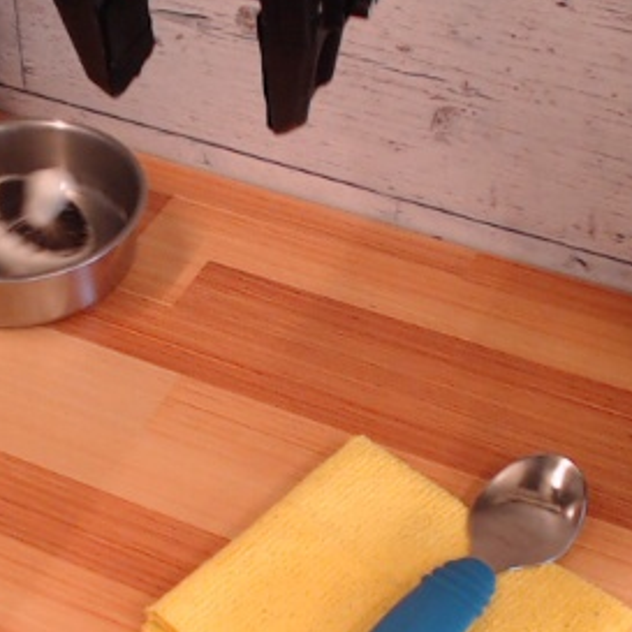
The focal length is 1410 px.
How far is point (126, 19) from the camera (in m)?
0.41
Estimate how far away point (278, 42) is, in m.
0.37
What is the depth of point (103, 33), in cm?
39.9
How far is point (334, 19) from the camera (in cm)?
38.9
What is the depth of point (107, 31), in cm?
40.1
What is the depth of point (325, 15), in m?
0.37
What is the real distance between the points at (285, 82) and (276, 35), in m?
0.02
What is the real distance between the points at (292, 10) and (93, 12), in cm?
6.1
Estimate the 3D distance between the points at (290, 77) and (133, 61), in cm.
6.3
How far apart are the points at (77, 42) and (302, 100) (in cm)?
6.8
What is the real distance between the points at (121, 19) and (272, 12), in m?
0.06
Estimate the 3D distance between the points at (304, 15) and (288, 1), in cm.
0.5
